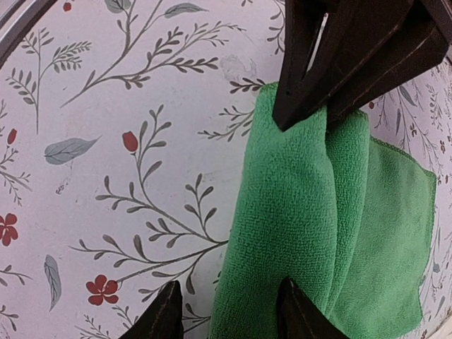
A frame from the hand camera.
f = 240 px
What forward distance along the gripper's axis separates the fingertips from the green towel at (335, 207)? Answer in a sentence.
For the fingertips to be even with the green towel at (335, 207), the arm must advance 16 mm.
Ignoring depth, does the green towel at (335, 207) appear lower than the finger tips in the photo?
No.
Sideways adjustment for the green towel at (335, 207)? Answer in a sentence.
Measured left/right from the fingertips, the green towel at (335, 207) sits 44 mm right.
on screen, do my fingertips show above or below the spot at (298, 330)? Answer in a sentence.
In the photo, the fingertips are above the spot at (298, 330).
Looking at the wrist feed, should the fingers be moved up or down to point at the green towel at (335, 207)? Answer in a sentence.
In the camera picture, the vertical way to aim at the green towel at (335, 207) is up.
